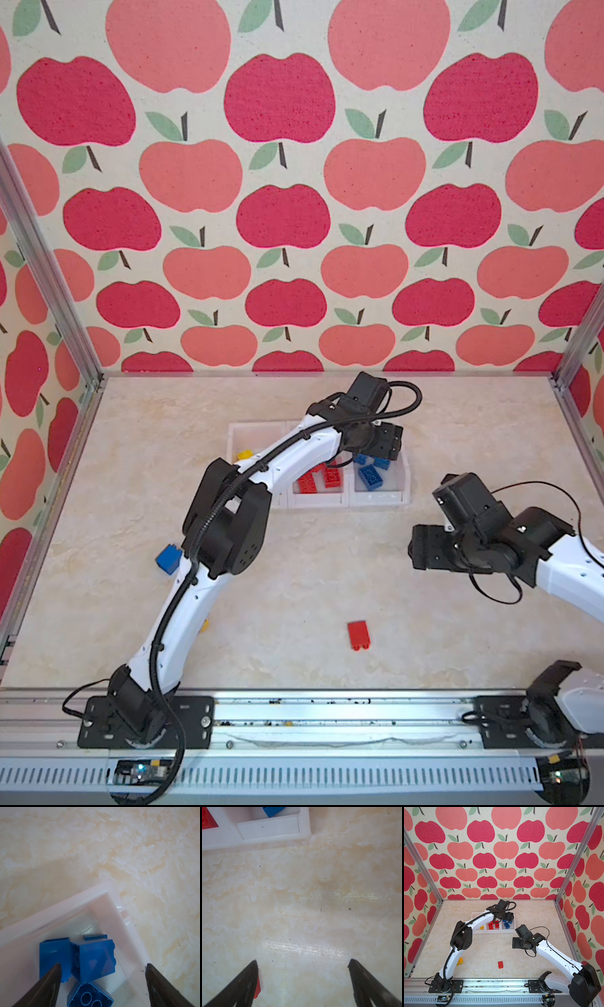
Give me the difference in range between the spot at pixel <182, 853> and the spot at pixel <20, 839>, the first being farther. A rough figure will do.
It's 8 cm deeper.
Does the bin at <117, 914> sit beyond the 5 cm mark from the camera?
Yes.
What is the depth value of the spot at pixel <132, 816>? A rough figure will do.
About 23 cm.
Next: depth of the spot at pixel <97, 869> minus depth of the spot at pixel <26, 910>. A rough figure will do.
Approximately 4 cm.
